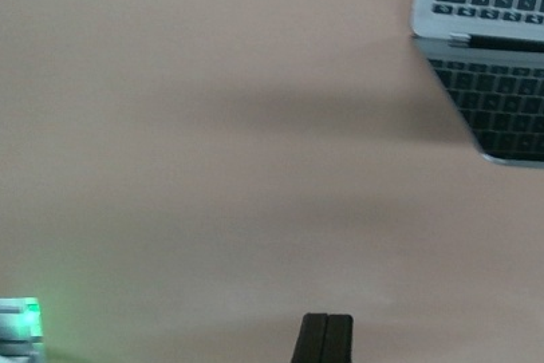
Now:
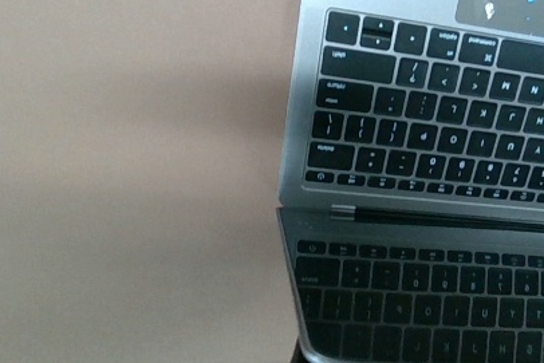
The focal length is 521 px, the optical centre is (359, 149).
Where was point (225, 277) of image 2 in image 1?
[368, 98]
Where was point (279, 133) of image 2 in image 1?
out of view
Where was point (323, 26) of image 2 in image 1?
out of view
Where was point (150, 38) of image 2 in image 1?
out of view
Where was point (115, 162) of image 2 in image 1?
[292, 1]
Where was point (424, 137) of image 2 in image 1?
out of view
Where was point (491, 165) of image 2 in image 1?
out of view
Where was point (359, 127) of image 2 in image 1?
out of view
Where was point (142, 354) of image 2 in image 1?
[304, 164]
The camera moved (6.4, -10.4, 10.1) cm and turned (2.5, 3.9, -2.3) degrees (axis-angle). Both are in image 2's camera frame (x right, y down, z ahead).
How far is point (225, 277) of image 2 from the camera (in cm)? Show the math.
Same point in image 1: (368, 98)
Lens distortion: small
Without the rotation = (368, 98) rotated by (-2.5, -3.9, 2.3) degrees = (334, 121)
Disparity in y = 121 − 277 = -156 px
Pixels from centre = 121 − 149 = -28 px
Depth = (focal length × move down − pixels from centre × move ahead) / disparity = (521 × (-10.4) − (-28) × 10.1) / (-156) = (-5418.4 − (-282.8)) / (-156) = -5135.6 / (-156) = 32.9 cm
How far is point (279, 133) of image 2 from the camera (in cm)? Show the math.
Same point in image 1: out of view, so can't triangulate
Estimated depth ≈ 29.9 cm
